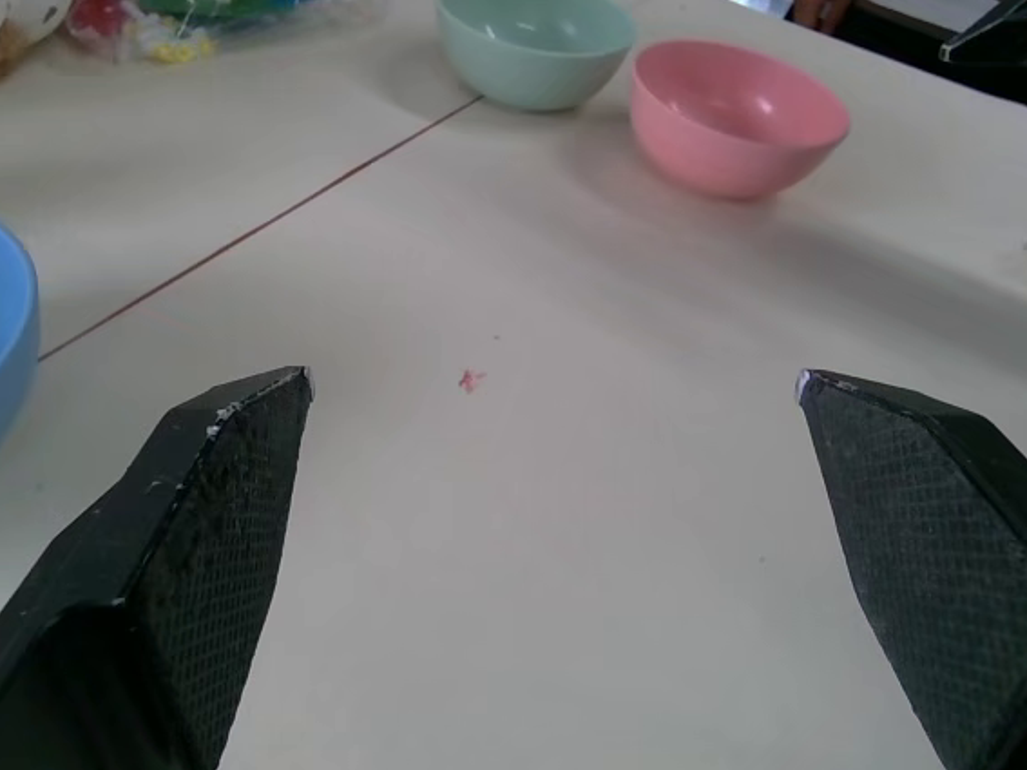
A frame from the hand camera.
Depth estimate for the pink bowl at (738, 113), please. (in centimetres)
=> Around 44.8 centimetres.
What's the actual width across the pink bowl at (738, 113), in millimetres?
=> Best guess: 111 millimetres.
